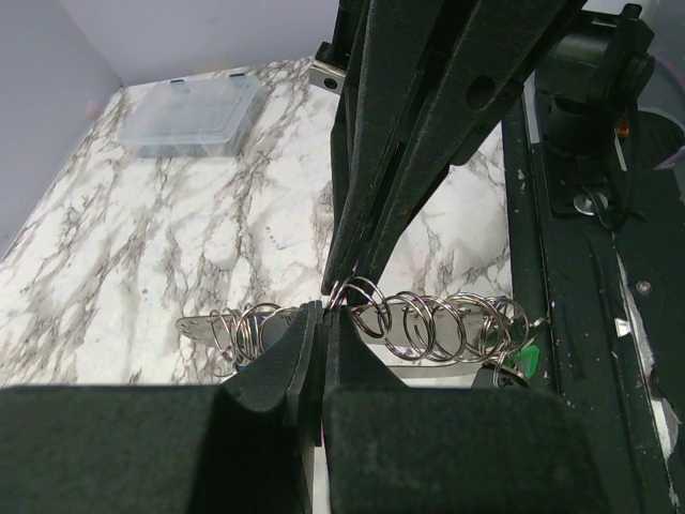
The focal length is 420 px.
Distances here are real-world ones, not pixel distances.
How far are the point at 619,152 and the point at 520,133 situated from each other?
10.6cm

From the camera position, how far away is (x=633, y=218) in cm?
39.5

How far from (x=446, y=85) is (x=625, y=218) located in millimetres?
360

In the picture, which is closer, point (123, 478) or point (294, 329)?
point (123, 478)

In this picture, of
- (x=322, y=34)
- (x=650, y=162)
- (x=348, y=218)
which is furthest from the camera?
(x=322, y=34)

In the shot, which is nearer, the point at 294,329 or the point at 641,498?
the point at 294,329

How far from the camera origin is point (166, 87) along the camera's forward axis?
69.0cm

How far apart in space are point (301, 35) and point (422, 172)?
0.688 metres

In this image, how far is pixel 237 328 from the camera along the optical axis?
0.554ft

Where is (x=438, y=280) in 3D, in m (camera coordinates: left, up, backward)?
(-0.091, -0.018, -0.415)

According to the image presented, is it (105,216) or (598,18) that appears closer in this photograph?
(598,18)

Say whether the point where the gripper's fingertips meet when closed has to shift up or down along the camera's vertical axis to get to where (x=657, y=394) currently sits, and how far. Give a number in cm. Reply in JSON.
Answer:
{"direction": "down", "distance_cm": 8.1}

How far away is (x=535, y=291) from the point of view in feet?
1.278

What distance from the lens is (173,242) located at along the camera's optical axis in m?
0.539

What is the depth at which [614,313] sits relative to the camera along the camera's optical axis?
35.6cm

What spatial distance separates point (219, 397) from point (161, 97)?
0.760 meters

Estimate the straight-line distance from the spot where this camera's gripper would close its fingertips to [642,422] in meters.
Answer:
0.295

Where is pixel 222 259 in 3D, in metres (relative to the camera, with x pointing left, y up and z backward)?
(0.149, 0.003, -0.503)

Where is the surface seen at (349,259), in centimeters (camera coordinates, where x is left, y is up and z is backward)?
(-0.1, 0.1, -14.3)

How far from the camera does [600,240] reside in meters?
0.393

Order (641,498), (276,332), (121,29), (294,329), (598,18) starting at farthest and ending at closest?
(121,29)
(598,18)
(641,498)
(276,332)
(294,329)

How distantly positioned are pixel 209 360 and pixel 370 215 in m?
0.349

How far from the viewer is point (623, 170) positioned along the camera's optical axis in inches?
16.69

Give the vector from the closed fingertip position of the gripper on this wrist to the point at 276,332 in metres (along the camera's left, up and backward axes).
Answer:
(0.020, -0.009, -0.015)

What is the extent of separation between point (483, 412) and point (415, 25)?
10.4 centimetres

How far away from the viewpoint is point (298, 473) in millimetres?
61

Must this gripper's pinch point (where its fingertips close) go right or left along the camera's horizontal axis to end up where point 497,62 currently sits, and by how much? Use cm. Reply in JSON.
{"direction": "right", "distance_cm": 4.7}
